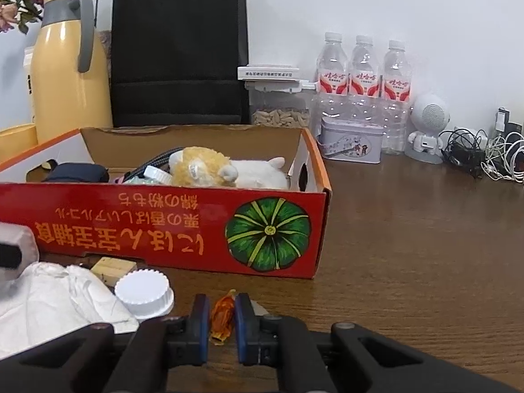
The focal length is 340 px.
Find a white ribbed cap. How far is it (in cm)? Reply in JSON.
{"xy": [144, 292], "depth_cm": 21.0}
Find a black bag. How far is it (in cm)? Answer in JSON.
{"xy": [180, 51], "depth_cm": 53.6}
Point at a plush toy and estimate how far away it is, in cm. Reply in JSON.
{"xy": [212, 168], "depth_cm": 26.8}
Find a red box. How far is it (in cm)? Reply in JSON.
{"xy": [149, 222], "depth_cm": 24.1}
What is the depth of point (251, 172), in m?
0.331
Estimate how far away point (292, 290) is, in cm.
23.3
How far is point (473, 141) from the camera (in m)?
0.499
